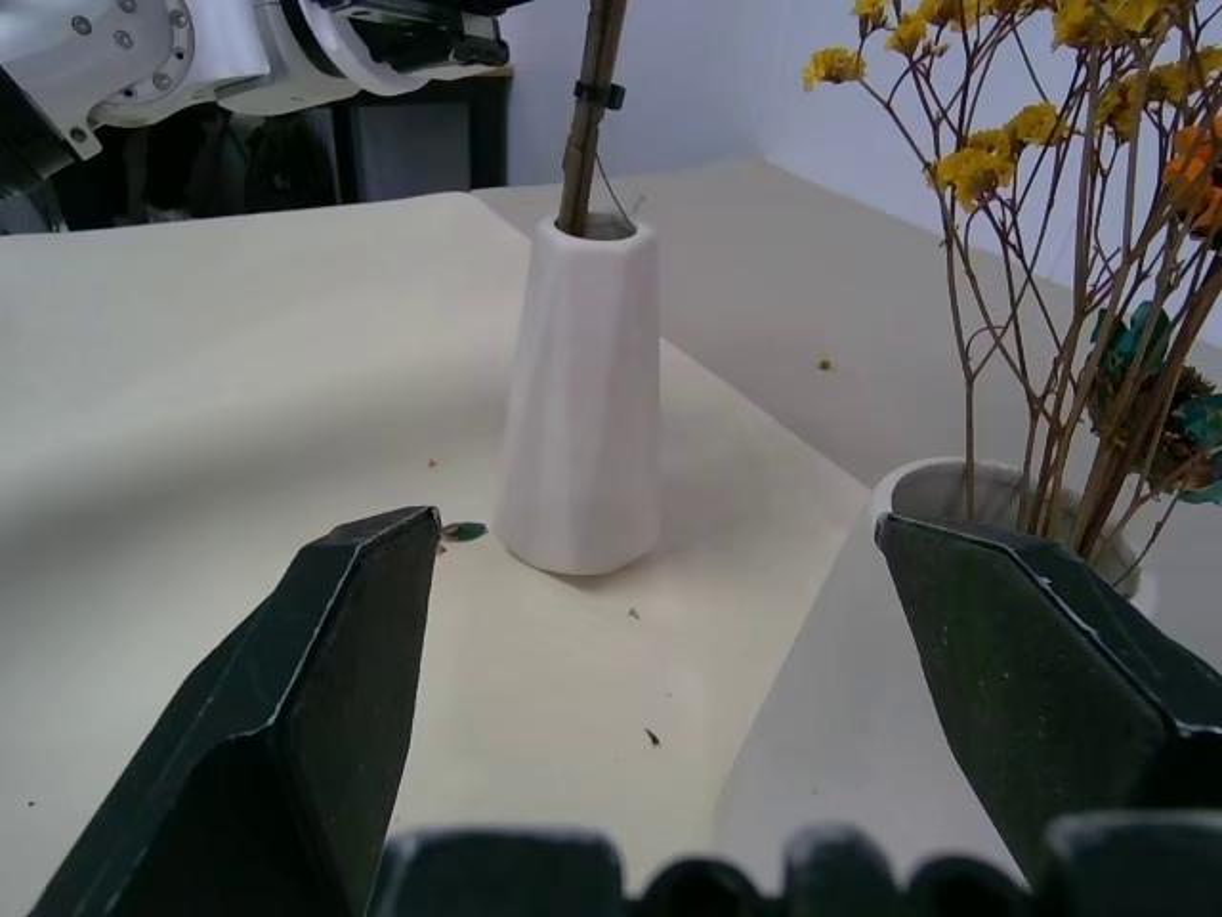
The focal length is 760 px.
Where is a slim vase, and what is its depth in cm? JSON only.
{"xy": [579, 402], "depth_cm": 30.1}
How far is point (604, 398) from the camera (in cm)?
30.3
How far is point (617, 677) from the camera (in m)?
0.312
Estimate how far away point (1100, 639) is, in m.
0.065
